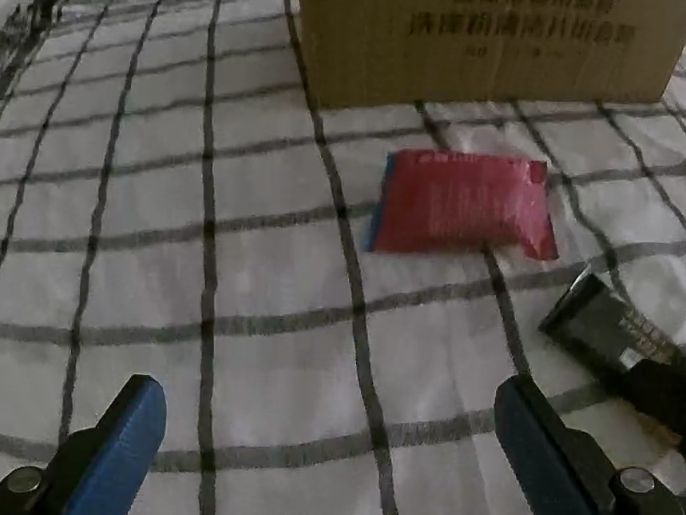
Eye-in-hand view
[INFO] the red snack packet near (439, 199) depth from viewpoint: 7.8 inches
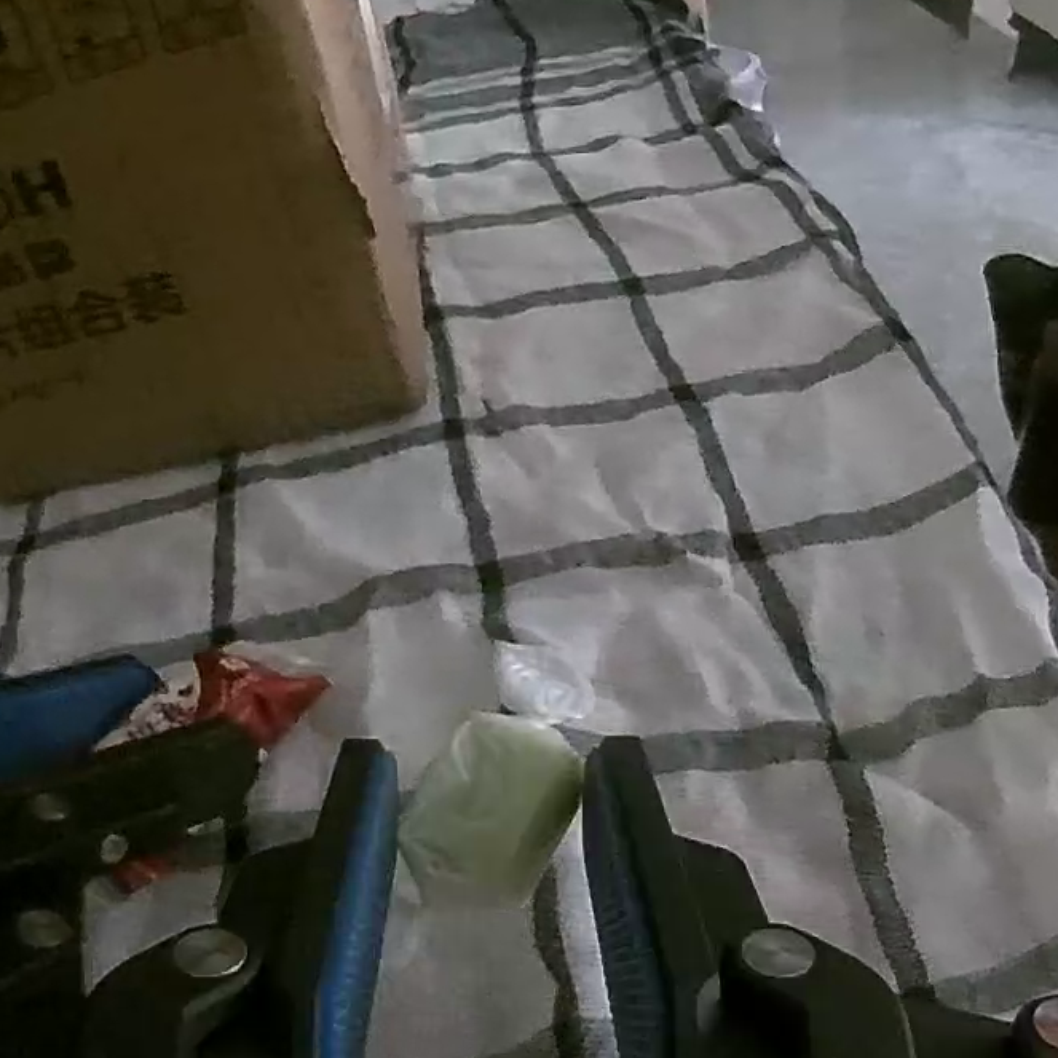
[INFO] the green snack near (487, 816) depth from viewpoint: 4.5 inches
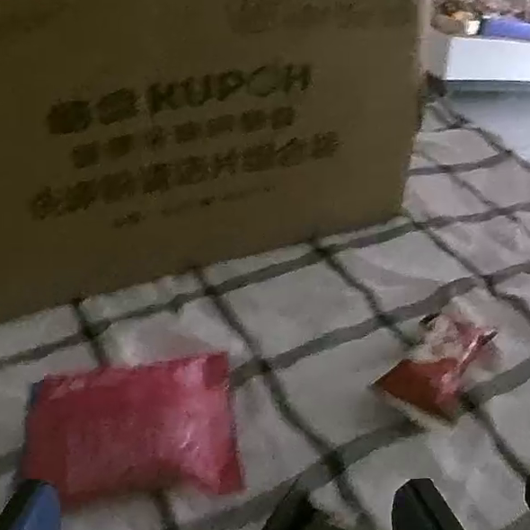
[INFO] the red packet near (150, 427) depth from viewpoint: 6.7 inches
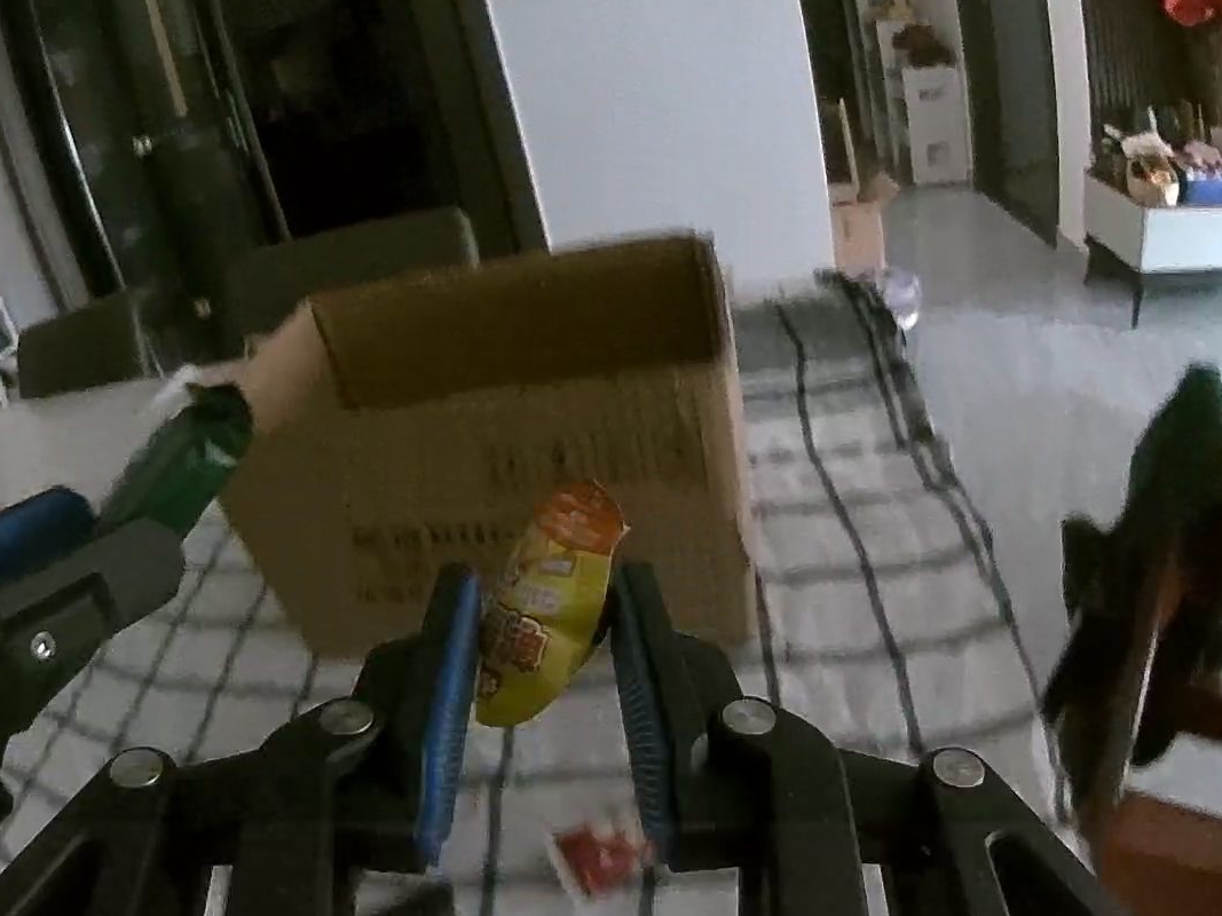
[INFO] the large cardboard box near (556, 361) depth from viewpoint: 15.5 inches
